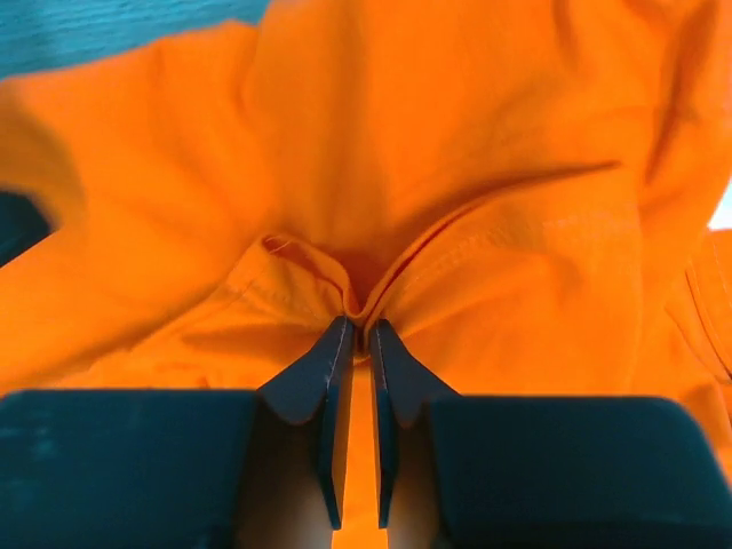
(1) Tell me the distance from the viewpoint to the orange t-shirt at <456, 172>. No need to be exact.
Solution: 146mm.
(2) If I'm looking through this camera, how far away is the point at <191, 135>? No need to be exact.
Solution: 149mm.
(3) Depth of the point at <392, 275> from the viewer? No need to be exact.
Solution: 150mm.
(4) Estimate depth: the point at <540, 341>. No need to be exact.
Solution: 155mm.
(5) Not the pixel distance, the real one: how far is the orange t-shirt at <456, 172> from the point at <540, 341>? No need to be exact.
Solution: 65mm.
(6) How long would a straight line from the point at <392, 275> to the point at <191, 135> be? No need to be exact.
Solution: 82mm.
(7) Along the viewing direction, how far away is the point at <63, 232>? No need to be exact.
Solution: 162mm.
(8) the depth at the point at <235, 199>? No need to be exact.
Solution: 155mm.
